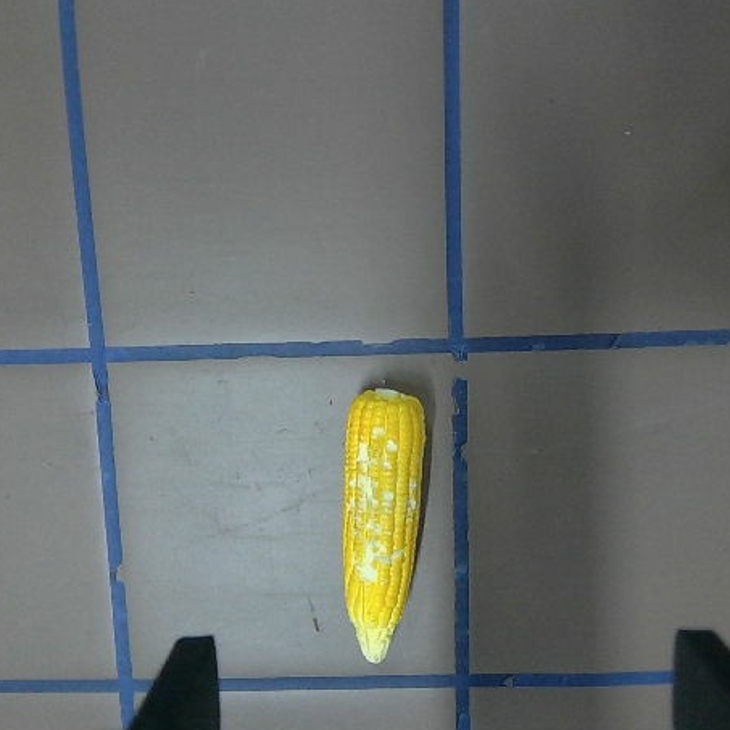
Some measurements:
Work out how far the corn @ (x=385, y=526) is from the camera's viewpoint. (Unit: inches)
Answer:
17.7 inches
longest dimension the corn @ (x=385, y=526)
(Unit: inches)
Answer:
6.9 inches
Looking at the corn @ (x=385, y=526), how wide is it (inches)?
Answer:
1.9 inches
